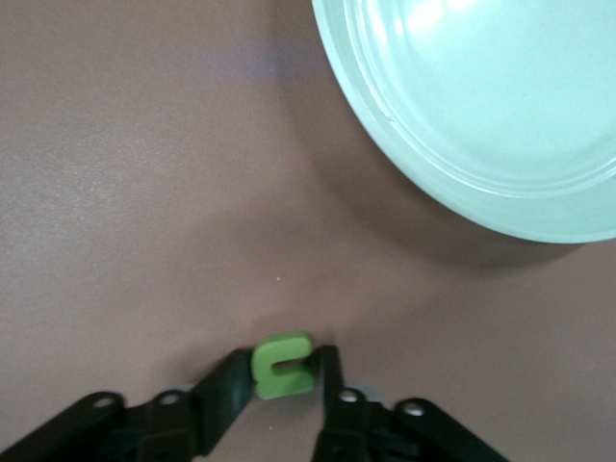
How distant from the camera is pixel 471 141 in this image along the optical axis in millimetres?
151

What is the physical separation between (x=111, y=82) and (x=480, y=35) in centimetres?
14.7

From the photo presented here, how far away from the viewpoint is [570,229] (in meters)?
0.143

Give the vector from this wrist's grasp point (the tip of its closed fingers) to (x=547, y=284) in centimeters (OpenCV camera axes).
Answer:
(11.9, -3.6, 0.4)

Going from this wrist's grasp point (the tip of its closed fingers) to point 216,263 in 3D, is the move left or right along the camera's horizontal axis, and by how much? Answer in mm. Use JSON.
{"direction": "left", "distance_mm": 27}

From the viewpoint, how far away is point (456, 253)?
0.161 metres

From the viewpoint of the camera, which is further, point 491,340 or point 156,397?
point 491,340

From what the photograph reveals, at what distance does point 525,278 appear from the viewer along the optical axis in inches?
6.56

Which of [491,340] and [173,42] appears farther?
[491,340]

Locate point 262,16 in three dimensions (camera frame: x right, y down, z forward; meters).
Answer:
(-0.019, -0.084, 0.144)

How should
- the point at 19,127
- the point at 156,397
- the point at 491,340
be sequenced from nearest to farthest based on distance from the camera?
1. the point at 156,397
2. the point at 19,127
3. the point at 491,340

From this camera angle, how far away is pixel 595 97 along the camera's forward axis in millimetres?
158

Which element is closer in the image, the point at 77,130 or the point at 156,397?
the point at 156,397

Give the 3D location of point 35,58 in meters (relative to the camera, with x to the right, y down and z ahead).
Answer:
(-0.101, -0.064, 0.136)

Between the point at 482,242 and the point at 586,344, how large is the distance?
0.074m

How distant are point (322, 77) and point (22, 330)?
0.153 meters

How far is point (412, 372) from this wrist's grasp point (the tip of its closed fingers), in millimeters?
56

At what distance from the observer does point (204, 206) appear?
14.7 centimetres

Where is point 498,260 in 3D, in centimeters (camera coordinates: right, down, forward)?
(8.3, 1.2, 16.4)

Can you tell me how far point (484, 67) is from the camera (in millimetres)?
151

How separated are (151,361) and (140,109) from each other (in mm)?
100

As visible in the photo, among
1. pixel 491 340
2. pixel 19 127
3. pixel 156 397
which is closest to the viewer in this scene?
pixel 156 397

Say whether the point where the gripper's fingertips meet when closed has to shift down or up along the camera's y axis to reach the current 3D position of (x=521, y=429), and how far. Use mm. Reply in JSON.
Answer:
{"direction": "down", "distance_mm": 33}

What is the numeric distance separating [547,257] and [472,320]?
0.147 ft

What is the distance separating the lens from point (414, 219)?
6.20 inches

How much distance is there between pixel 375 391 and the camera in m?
0.153

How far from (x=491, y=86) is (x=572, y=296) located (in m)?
0.103
